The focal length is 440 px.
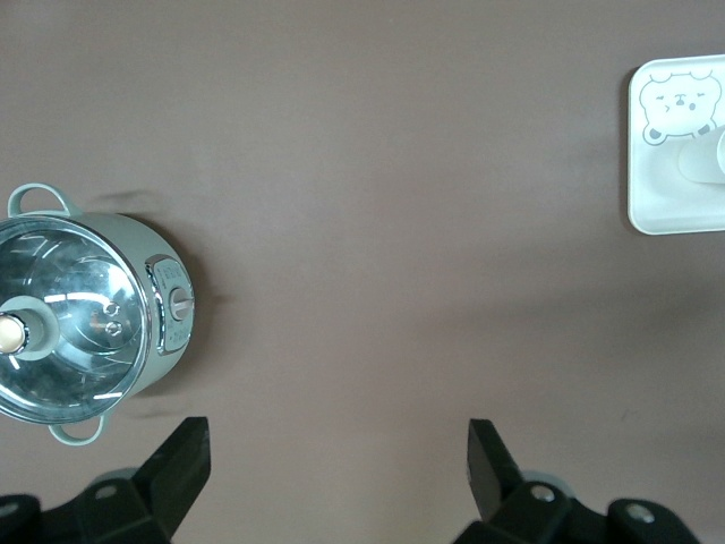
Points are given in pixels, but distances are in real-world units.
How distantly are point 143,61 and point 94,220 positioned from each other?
23.7cm

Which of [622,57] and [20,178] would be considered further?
[20,178]

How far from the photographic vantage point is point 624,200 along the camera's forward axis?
583 millimetres

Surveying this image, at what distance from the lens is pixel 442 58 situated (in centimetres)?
57.1

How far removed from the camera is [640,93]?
1.849 ft

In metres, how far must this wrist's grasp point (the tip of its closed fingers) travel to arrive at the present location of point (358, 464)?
0.52

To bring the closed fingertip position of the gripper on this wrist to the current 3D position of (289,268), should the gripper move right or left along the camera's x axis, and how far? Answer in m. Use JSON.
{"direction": "left", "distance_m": 0.096}

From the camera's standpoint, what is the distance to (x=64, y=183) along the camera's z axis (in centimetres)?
60.8

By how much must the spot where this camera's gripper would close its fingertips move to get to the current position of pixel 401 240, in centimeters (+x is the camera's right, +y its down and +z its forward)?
(5.9, -11.1, 43.6)

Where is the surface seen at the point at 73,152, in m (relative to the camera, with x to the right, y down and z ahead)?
(-0.406, -0.172, 0.603)

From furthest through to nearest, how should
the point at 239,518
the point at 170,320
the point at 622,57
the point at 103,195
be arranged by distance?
the point at 239,518
the point at 103,195
the point at 622,57
the point at 170,320

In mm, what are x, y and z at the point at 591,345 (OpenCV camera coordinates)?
(314, 95, 607)

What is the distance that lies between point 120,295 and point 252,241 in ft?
0.58

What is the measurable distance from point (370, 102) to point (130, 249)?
350 mm

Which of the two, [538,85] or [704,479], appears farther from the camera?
[704,479]

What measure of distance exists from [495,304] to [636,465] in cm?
31.3

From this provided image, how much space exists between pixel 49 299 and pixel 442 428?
0.55 m

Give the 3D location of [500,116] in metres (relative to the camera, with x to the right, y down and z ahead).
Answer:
(0.177, -0.212, 0.577)

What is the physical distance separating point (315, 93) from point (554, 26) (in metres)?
0.32

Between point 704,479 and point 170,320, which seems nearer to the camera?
point 170,320

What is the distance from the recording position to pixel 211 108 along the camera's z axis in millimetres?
589

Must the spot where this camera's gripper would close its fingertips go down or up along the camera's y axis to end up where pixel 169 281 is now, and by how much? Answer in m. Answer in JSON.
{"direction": "up", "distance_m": 0.056}

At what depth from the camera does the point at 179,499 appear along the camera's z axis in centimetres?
13.0

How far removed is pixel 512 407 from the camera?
2.039ft

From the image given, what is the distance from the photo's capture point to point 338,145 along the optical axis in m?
0.59

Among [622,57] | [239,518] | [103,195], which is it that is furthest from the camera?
[239,518]

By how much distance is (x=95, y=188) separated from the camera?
0.61 meters
